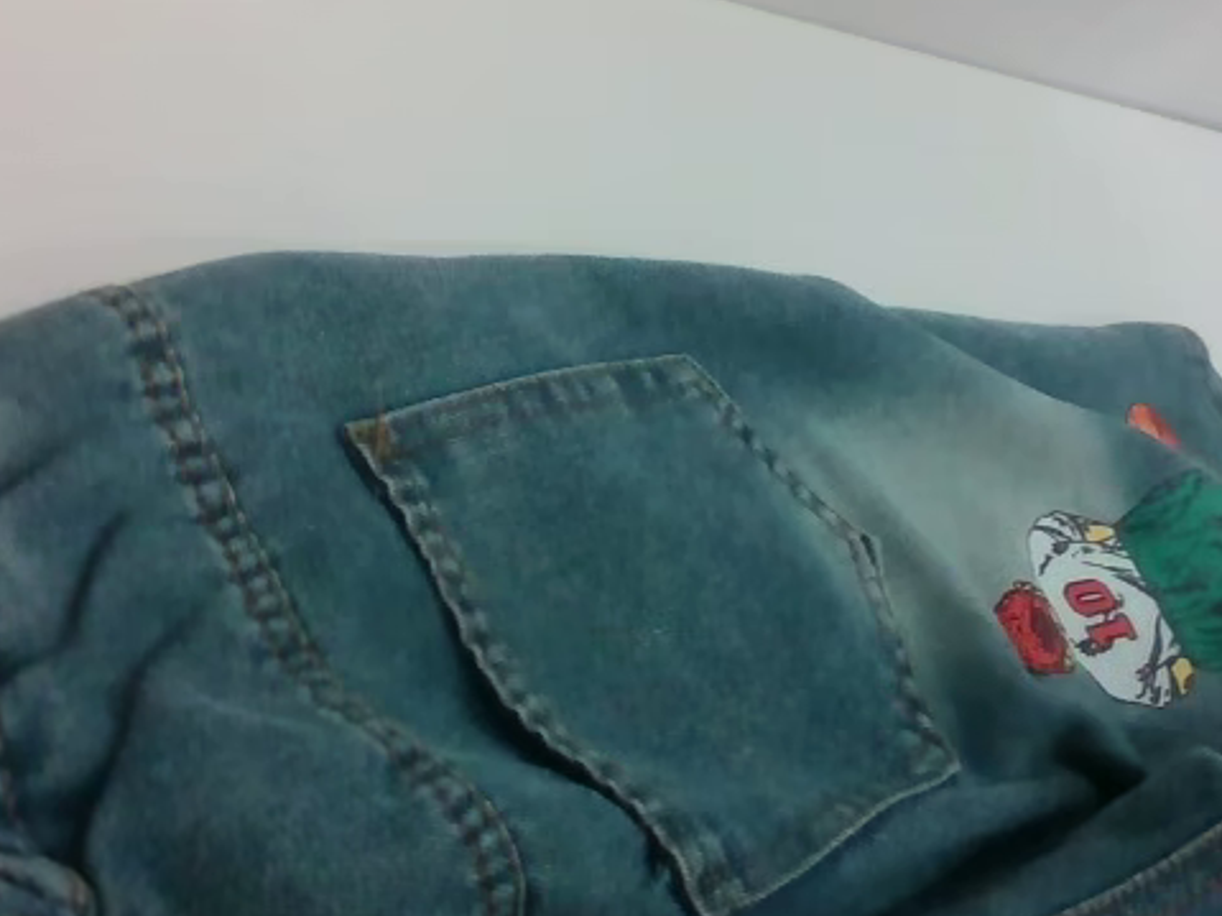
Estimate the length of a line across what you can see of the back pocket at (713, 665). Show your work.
True span ≈ 11.5 cm
Opposite edges: (523, 377), (834, 848)
Span in pixels = √((834 - 523)² + (848 - 377)²) = 564 px
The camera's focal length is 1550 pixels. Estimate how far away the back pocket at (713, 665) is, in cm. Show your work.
Distance from the camera = focal length · true span / span in pixels = 1550 · 11.5 / 564 = 31.6 cm
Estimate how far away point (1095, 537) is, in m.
0.442
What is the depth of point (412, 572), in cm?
28.3
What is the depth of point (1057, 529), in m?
0.433
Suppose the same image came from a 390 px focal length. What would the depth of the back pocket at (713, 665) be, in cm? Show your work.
Distance from the camera = focal length · true span / span in pixels = 390 · 11.5 / 564 = 8.0 cm
